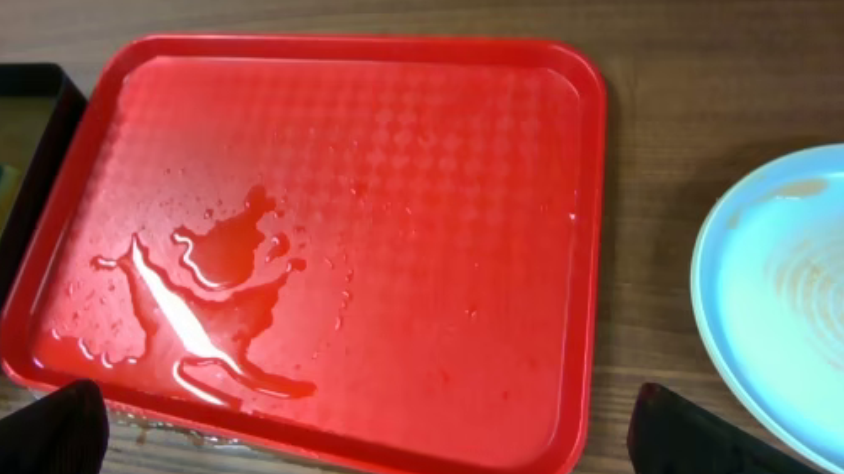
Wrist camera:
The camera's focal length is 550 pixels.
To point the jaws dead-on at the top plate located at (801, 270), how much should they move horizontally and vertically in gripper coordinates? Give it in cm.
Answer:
24.6 right and 9.0 down
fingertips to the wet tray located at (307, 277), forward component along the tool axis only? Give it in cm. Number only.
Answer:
24.8
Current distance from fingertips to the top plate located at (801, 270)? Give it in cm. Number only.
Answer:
32.6
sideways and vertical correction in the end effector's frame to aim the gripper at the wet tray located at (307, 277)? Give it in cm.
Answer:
4.3 left and 12.7 down
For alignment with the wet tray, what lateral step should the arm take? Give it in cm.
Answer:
4.3 left
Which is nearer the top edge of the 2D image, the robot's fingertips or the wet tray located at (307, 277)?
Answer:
the wet tray located at (307, 277)
